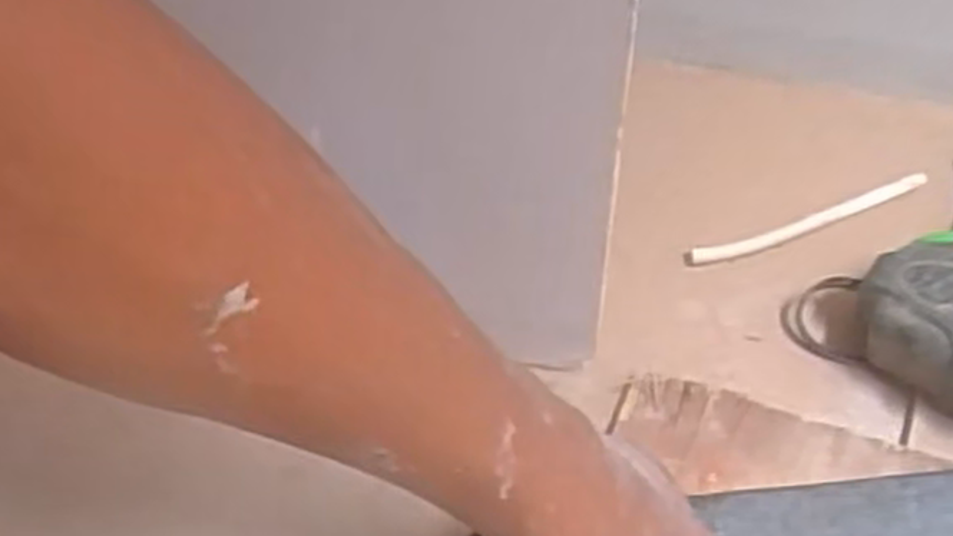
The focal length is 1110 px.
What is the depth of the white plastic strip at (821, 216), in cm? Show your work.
Edges: (686, 264), (927, 182)
Physical size: about 13.8 cm
Size in the image = sqrt((927 - 686)^2 + (264 - 182)^2) = 255 px
Depth = focal length * physical size / size in the image = 1110 * 13.8 / 255 = 60.1 cm
